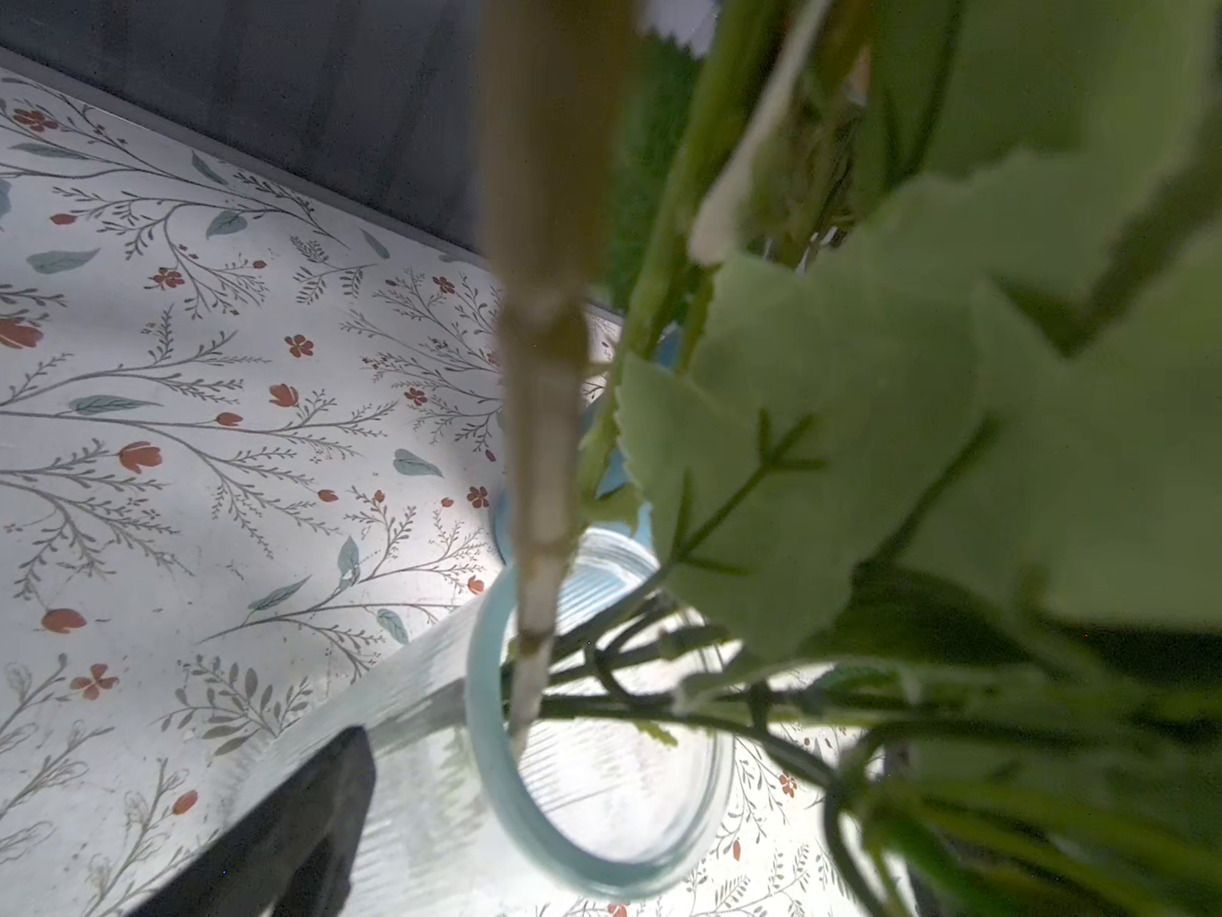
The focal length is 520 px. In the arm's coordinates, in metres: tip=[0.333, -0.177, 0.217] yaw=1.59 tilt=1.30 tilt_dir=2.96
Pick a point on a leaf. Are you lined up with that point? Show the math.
Leaf: pixel (56, 260)
Where the gripper would land, going straight down: (321, 891)
Offset right in the image ~ -0.218 m
Offset up in the image ~ 0.226 m
Image right, in the arm's axes = (cos(yaw), sin(yaw)) = (cos(1.59), sin(1.59)) = (-0.019, 1.000)
Image up, in the arm's axes = (-sin(yaw), cos(yaw)) = (-1.000, -0.019)
Move = offset right * image right + offset up * image up = -0.218 * (-0.019, 1.000) + 0.226 * (-1.000, -0.019) = (-0.222, -0.222) m
New position = tip + move = (0.333, -0.177) + (-0.222, -0.222) = (0.111, -0.399) m
Length of the move = sqrt((-0.222)**2 + (-0.222)**2) = 0.314 m
Lined up (within 0.02 m)? 0.314 >= 0.02, so no
